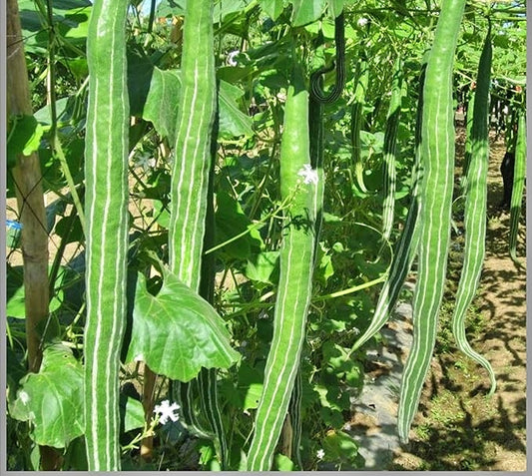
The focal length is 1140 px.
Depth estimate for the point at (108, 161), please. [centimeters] About 153.6 cm.
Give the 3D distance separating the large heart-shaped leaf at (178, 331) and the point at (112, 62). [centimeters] About 40.3 cm.
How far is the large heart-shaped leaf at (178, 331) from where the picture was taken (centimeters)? About 166.2 cm.
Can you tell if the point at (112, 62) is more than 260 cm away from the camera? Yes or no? No.
